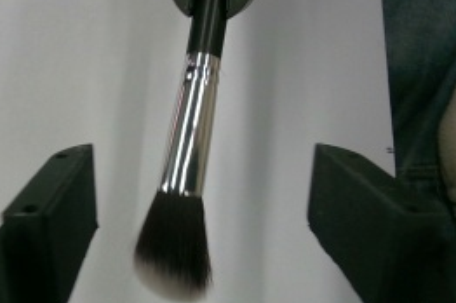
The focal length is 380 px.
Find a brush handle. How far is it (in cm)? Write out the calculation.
Position in the image: (188, 148)
Edge pixels: (180, 193), (206, 55)
Size in pixels = √((206 − 180)² + (193 − 55)²) = 140 px
Real size ≈ 4.8 cm
Distance = focal length × real size / size in pixels = 380 × 4.8 / 140 = 13.0 cm
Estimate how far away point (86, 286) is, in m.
0.197
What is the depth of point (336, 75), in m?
0.203
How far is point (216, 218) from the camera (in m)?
0.196
